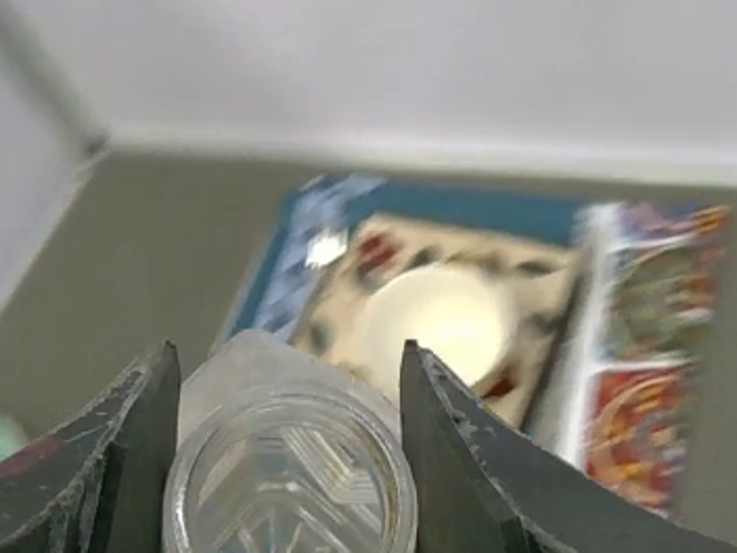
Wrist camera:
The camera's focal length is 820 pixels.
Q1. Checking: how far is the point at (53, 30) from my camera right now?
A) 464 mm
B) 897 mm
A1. B

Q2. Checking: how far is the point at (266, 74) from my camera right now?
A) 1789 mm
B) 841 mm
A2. B

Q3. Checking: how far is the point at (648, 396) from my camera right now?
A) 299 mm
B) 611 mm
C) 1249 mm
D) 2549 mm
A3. B

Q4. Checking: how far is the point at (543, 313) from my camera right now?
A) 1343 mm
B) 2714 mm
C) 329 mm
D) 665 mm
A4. D

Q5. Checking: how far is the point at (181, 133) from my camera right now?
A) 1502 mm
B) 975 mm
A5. B

